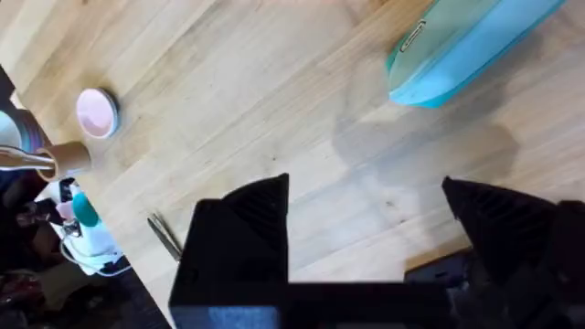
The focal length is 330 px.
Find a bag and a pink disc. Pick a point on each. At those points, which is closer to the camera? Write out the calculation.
Bag: at (466, 41), depth ≈ 27.4 cm
Pink disc: at (96, 111), depth ≈ 56.1 cm
Comparison: 27.4 < 56.1
Answer: bag
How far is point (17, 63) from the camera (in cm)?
61.6
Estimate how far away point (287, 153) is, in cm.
44.5
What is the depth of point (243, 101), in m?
0.45
